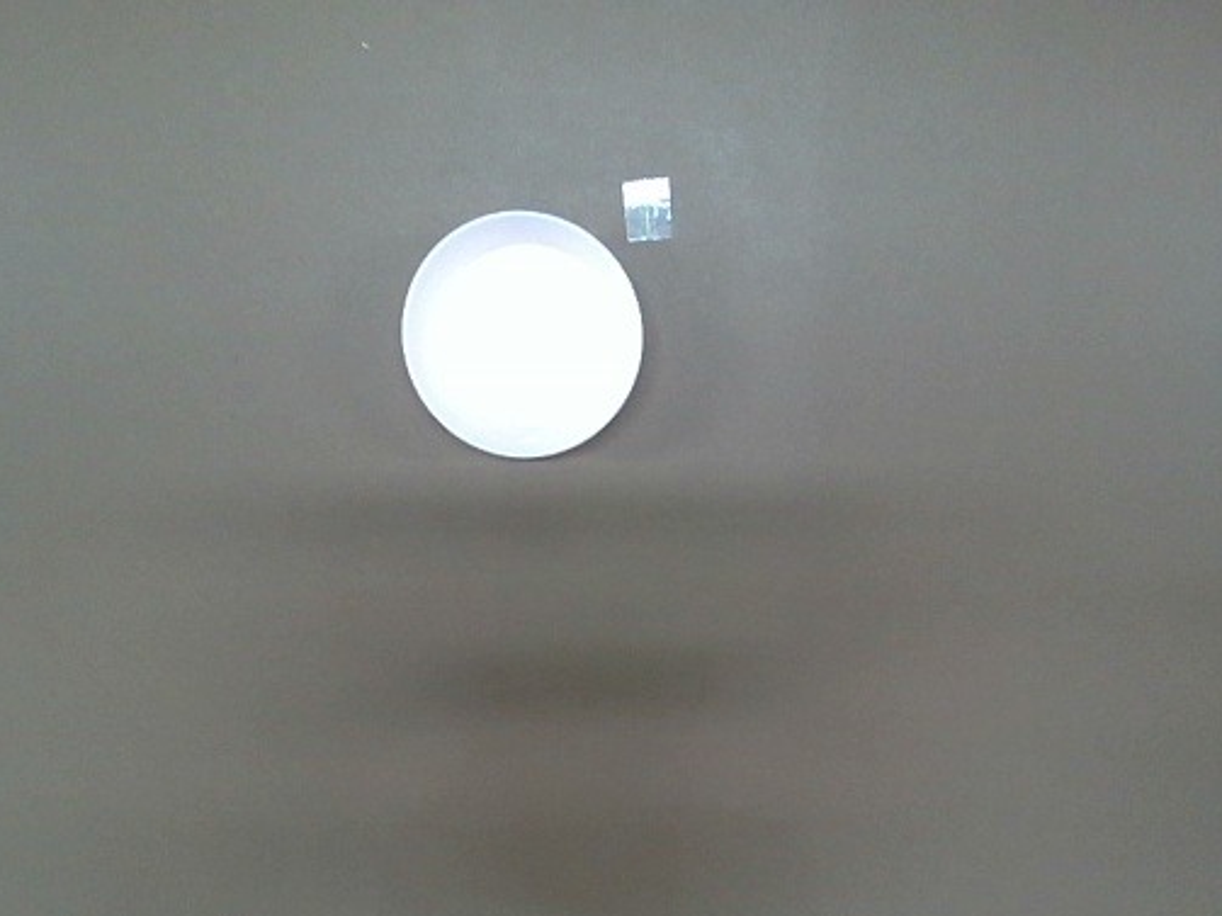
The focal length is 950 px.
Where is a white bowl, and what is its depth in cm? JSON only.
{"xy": [523, 334], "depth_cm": 51.3}
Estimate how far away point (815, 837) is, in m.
0.604
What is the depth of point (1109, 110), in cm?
48.0
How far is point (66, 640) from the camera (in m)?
0.567
